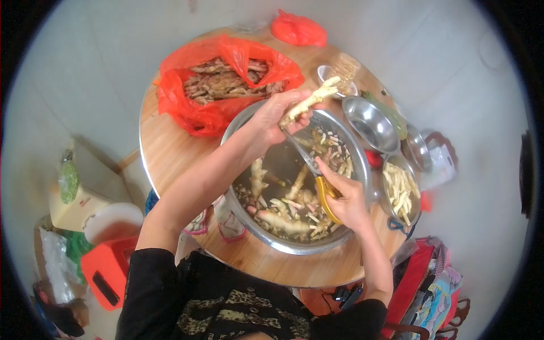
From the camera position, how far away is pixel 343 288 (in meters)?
0.676

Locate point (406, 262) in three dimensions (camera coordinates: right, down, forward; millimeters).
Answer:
(1320, 833, 1070)

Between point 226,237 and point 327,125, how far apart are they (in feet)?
1.296

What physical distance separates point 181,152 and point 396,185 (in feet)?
2.180

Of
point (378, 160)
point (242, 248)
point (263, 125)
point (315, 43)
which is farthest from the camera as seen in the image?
point (315, 43)

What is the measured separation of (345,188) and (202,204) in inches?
9.28

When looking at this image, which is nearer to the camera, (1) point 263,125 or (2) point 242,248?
(1) point 263,125

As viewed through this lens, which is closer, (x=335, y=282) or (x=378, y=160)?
(x=335, y=282)

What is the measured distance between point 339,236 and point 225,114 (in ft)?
1.273

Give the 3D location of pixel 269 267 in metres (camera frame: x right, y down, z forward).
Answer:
(0.007, 0.225, 0.374)

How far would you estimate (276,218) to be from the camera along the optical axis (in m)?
0.345

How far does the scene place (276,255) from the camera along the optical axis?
0.389 m

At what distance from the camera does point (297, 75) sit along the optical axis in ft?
1.424

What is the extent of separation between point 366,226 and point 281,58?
0.458 m

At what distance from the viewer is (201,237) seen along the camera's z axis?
0.363 meters

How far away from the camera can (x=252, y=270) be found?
365 millimetres

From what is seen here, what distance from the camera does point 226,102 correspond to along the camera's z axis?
0.399 metres

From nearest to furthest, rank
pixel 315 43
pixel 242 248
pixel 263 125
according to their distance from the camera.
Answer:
pixel 263 125
pixel 242 248
pixel 315 43

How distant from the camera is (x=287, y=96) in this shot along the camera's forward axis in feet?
0.886

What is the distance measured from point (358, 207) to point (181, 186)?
29.3 cm

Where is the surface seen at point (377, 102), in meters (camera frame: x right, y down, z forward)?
(0.499, -0.317, 0.617)

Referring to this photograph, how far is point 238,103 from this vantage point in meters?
0.407
